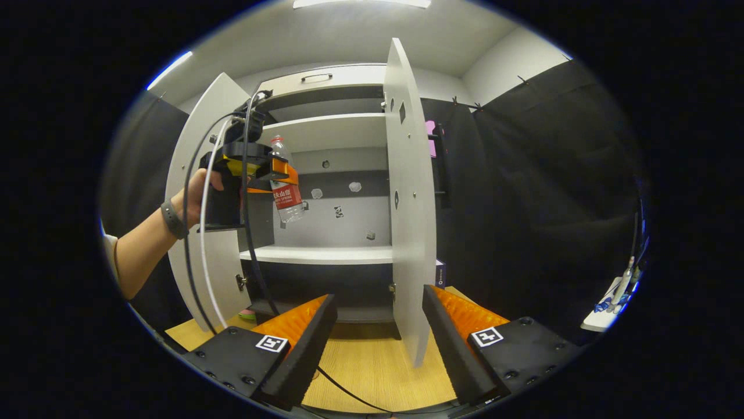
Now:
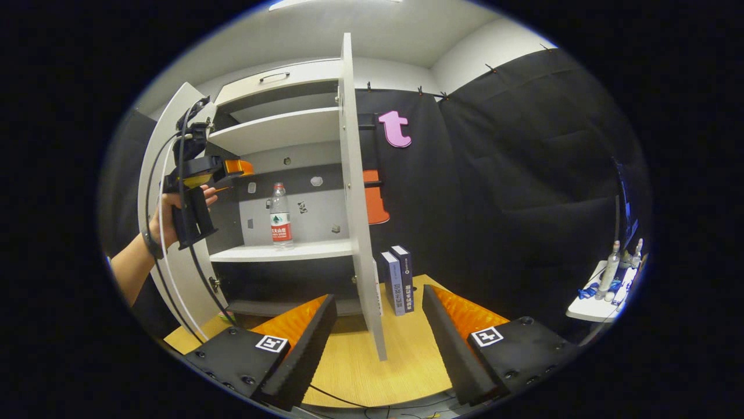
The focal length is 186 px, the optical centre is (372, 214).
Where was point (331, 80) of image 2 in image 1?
[374, 85]
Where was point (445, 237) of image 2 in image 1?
[475, 250]
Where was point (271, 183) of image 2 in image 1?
[308, 184]
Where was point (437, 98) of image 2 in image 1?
[471, 109]
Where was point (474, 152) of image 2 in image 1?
[508, 166]
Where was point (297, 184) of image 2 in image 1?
[335, 188]
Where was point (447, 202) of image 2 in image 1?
[480, 215]
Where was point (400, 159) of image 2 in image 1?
[439, 170]
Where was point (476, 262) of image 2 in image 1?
[502, 276]
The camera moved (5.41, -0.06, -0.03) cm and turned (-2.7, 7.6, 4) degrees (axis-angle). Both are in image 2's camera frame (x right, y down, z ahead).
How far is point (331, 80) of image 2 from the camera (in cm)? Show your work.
Match in image 1: (374, 85)
Lens distortion: too large to triangulate
Depth by eye: about 45.7 cm
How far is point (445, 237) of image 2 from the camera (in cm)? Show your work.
Match in image 1: (475, 250)
Lens distortion: too large to triangulate
Depth by eye: about 105.1 cm
